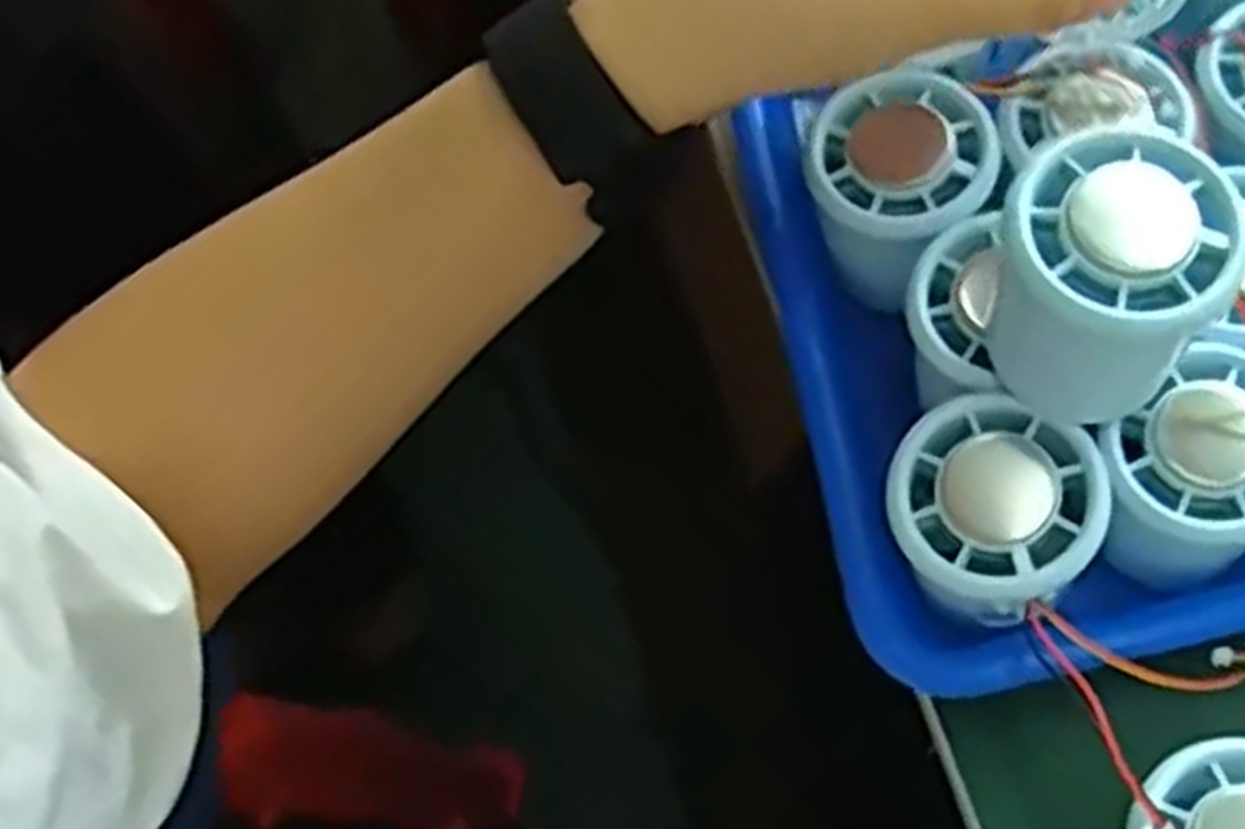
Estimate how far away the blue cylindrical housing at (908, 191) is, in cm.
39.8
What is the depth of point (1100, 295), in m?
0.298
